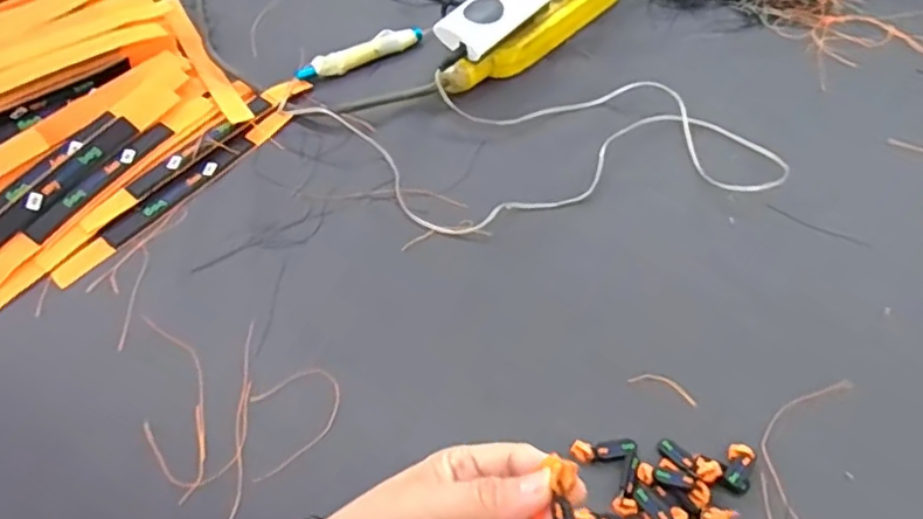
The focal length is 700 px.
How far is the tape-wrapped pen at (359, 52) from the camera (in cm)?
64.8
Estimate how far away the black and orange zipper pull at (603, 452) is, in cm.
42.7
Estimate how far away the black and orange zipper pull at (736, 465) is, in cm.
41.7
